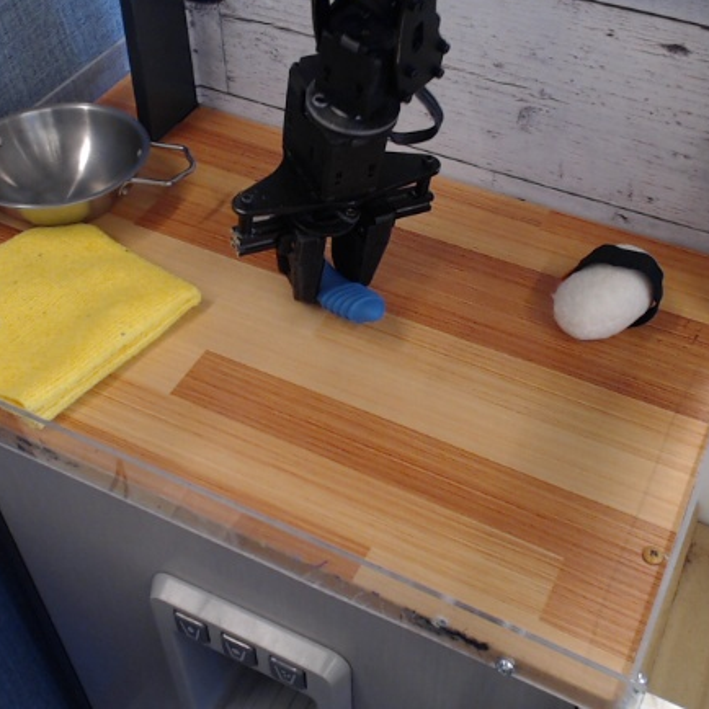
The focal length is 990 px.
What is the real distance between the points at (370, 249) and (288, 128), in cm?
6.8
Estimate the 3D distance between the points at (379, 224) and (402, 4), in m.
0.12
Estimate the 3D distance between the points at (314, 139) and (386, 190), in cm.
4.4
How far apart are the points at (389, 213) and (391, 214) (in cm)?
0.1
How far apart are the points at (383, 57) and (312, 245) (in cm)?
10.1
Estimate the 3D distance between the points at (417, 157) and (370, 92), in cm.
7.8
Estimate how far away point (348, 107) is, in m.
0.41
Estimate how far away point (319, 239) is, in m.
0.45
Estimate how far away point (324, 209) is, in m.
0.46
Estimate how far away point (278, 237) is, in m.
0.45
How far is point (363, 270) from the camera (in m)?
0.48
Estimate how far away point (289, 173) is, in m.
0.45
